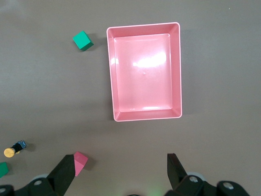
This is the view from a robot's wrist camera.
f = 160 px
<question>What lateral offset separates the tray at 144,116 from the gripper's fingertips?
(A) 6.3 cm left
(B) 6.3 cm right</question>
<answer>(B)</answer>
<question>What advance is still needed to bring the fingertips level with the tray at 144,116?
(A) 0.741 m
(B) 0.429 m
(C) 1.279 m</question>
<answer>(B)</answer>
